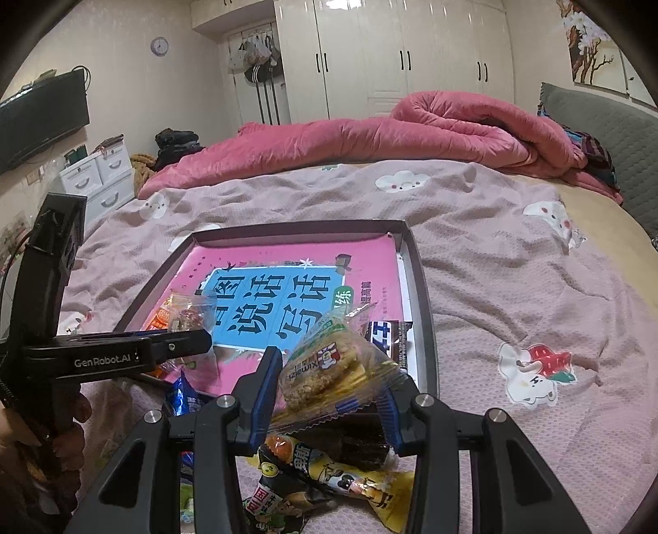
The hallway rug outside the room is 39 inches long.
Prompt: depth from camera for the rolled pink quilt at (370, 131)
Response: 0.60 m

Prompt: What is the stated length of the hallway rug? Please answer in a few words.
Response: 39 inches.

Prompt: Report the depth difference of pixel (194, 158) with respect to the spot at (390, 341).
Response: 0.55 m

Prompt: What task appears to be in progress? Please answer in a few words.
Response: Gripping and moving packaged snacks.

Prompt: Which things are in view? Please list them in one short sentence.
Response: The view includes a gripper, packaged snacks, a pink book, a framed tray, a bed, a pink quilt, white cabinets, a television and a wall clock.

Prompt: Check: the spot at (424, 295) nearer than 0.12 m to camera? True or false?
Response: false

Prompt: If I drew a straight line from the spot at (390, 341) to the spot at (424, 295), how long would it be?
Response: 0.05 m

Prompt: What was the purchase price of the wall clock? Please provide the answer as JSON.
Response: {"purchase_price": null, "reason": "The price cannot be determined from the photo."}

